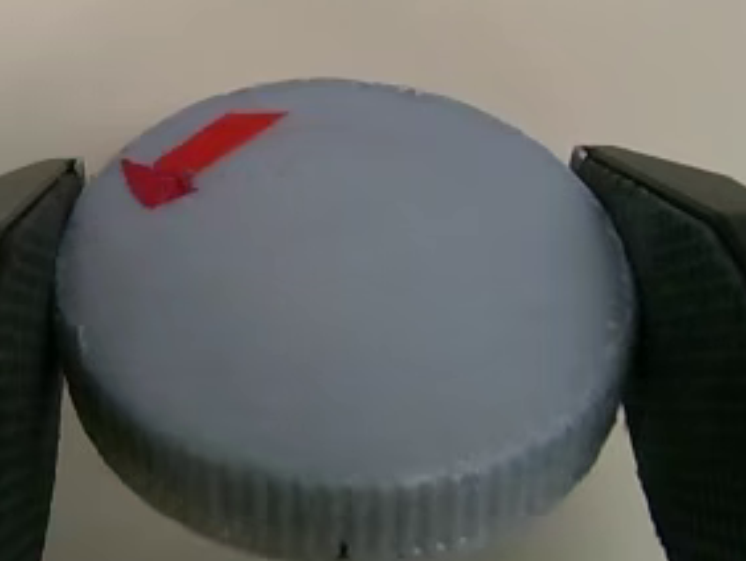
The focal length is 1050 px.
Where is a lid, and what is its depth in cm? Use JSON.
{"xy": [345, 318], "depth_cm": 7.8}
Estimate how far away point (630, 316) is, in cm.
8.2
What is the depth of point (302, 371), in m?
0.074
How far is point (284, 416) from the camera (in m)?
0.072
